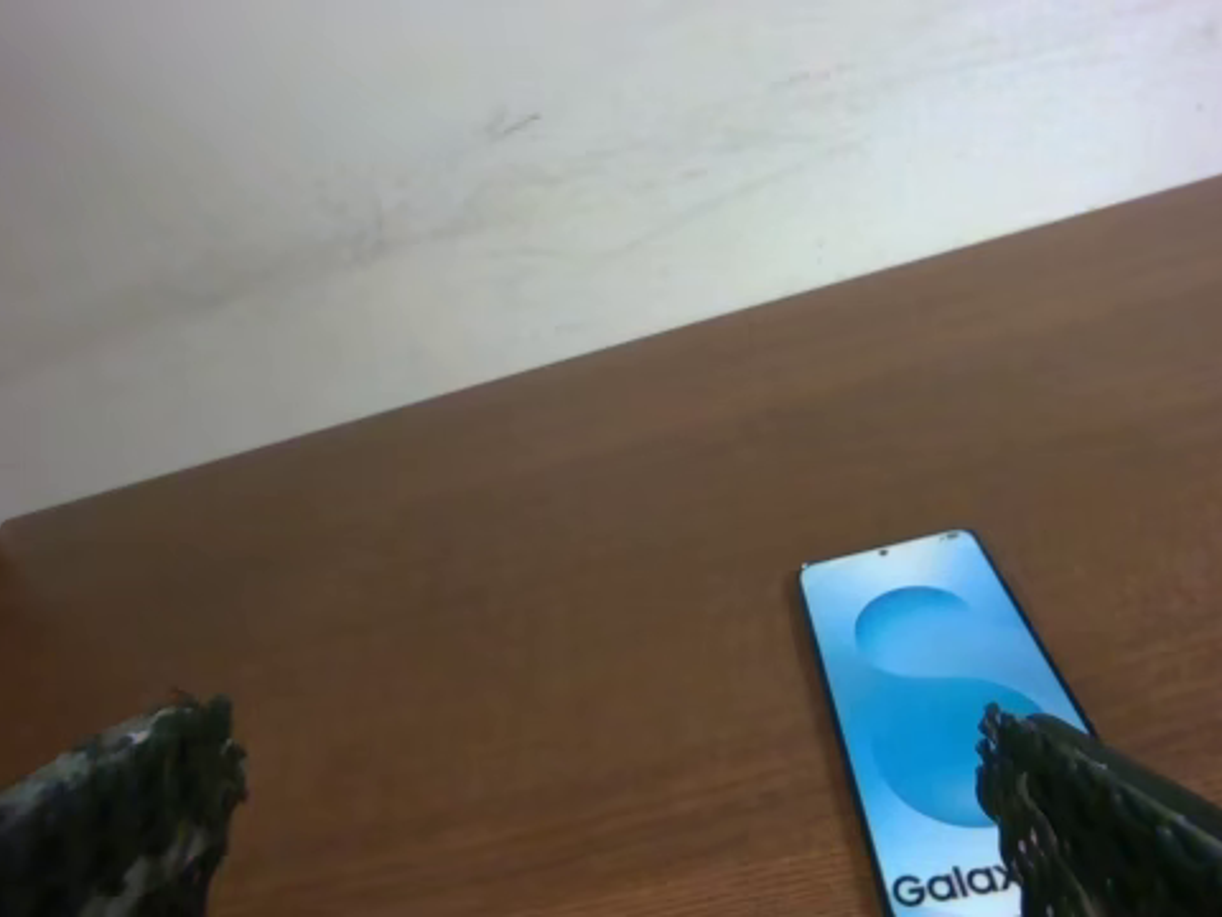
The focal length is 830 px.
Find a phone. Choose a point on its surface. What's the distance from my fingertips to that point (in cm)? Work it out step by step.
Where the fingertips would meet: at (620, 752), depth ≈ 9.5 cm
Phone: at (922, 635), depth ≈ 31.0 cm
Forward = object depth − fingertip depth = 31.0 − 9.5 = 21.5 cm
Right of the fingertips ≈ 11.2 cm
Down from the fingertips ≈ 3.2 cm
Total distance = √(forward² + right² + down²) = √(21.5² + 11.2² + 3.2²) = 24.5 cm
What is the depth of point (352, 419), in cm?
65.2
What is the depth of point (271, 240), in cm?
57.6
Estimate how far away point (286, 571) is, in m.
0.49
